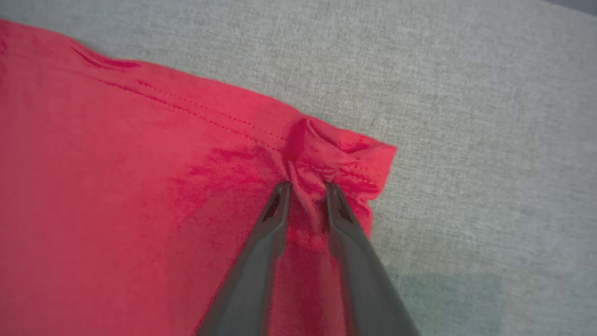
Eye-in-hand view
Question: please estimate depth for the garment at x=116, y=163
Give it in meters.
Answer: 0.102 m.

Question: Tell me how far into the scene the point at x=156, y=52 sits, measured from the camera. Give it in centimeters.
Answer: 10.4 cm.

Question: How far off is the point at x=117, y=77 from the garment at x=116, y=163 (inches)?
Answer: 1.6 in.

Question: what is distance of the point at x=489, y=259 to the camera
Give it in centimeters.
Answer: 9.0 cm.

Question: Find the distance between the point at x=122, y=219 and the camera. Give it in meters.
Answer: 0.100 m.

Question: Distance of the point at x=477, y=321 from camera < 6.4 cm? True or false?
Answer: False.

